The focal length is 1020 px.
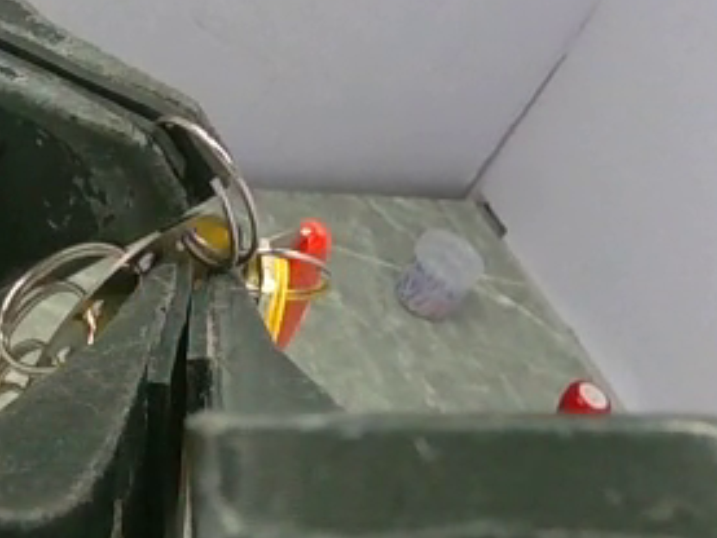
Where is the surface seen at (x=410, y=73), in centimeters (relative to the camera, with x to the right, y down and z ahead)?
(4.6, -17.8, 92.4)

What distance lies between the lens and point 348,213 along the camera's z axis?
949 millimetres

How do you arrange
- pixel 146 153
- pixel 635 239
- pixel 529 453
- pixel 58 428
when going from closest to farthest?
pixel 529 453 < pixel 58 428 < pixel 146 153 < pixel 635 239

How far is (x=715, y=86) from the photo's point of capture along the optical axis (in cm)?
86.0

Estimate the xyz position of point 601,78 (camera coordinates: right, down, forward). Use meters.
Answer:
(0.222, -0.177, 0.955)

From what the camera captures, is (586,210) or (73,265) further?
(586,210)

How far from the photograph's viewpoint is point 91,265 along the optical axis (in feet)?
0.490

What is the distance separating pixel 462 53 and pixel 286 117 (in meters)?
0.173

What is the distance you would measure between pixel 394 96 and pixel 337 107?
5.8 cm

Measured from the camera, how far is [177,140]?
0.140 metres

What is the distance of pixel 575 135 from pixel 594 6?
0.122m

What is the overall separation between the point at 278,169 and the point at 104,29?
0.249m

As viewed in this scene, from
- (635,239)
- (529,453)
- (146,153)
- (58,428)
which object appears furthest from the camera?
(635,239)

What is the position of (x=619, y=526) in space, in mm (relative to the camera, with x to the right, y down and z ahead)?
(8, 8, 35)

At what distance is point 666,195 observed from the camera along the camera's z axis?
90.5 centimetres

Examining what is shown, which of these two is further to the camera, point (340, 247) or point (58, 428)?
point (340, 247)

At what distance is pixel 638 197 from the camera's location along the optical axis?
928mm

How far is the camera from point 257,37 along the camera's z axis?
81.5 centimetres

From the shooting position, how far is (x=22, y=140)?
152 millimetres

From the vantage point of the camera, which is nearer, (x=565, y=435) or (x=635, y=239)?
(x=565, y=435)

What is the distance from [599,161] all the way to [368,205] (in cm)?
21.5

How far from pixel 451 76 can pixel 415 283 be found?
20.7 cm

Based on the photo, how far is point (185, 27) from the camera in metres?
0.777
